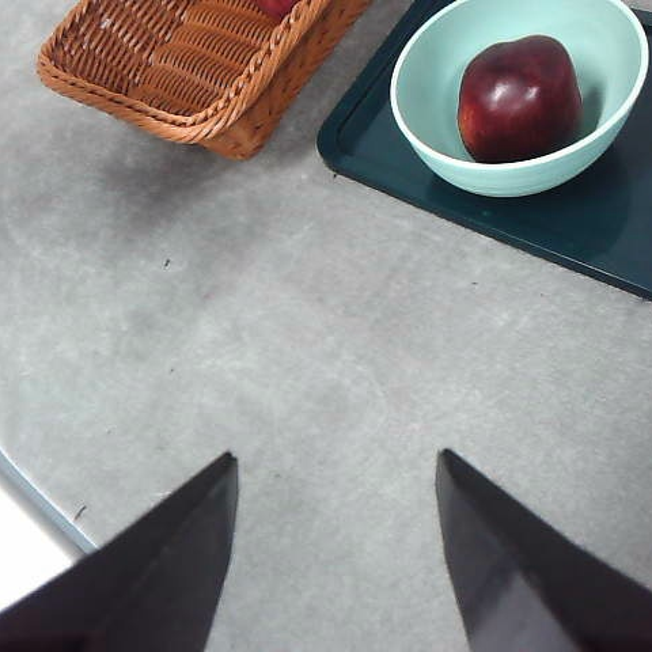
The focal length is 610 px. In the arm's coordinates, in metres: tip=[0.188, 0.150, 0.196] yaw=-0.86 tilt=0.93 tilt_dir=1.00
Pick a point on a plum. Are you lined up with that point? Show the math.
Plum: pixel (520, 99)
Spot straight below the gripper: (475, 577)
Offset right in the picture ~ 0.052 m
Offset up in the picture ~ 0.202 m
Picture right, in the arm's axes = (cos(yaw), sin(yaw)) = (cos(-0.86), sin(-0.86)) = (0.652, -0.758)
Picture up, in the arm's axes = (-sin(yaw), cos(yaw)) = (0.758, 0.652)
Move = offset right * picture right + offset up * picture up = 0.052 * (0.652, -0.758) + 0.202 * (0.758, 0.652) = (0.187, 0.092) m
New position = tip + move = (0.188, 0.150) + (0.187, 0.092) = (0.375, 0.242) m
Length of the move = sqrt(0.187**2 + 0.092**2) = 0.208 m
Lined up (within 0.02 m)? 0.208 >= 0.02, so no
